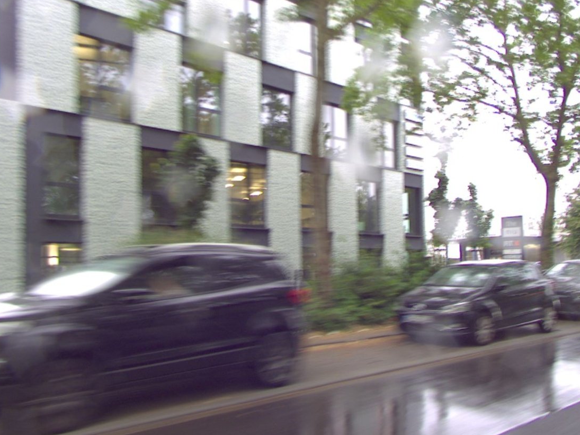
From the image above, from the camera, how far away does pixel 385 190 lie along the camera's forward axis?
95.2 ft

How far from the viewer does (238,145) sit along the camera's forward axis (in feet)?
74.1

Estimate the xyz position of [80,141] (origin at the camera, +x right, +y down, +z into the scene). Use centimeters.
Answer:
(-720, -251, 1799)

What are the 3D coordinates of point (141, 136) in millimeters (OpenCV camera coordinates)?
(-5563, -2894, 19631)

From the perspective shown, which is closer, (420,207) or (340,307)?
(340,307)

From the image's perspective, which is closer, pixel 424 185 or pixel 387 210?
pixel 387 210

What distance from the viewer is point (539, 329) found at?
1095 centimetres

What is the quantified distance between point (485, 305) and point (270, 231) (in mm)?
14961

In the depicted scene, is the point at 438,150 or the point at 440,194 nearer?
the point at 438,150

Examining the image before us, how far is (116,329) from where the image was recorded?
4.73 m

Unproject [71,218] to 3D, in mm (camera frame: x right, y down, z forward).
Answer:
(-7489, 36, 17819)

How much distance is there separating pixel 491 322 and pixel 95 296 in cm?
698

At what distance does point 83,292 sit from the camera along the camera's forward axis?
5.25 meters

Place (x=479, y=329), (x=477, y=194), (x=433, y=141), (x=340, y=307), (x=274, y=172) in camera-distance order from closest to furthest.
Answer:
(x=479, y=329) → (x=340, y=307) → (x=433, y=141) → (x=274, y=172) → (x=477, y=194)

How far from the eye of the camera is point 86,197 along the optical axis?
17961 mm

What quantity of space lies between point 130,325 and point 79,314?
478 millimetres

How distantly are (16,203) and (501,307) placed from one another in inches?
568

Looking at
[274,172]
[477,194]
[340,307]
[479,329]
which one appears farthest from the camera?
[477,194]

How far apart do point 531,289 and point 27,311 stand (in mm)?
8796

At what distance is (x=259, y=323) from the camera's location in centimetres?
582

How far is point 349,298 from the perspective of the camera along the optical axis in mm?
11642

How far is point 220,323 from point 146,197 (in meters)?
17.8

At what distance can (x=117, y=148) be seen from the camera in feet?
62.0
